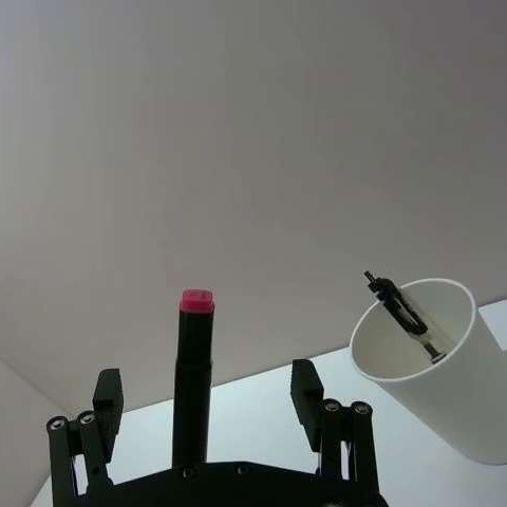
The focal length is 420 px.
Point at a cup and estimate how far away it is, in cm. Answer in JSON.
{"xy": [437, 370], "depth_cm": 23.9}
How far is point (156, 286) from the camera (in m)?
0.542
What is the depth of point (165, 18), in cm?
32.4
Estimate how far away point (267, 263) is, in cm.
45.3
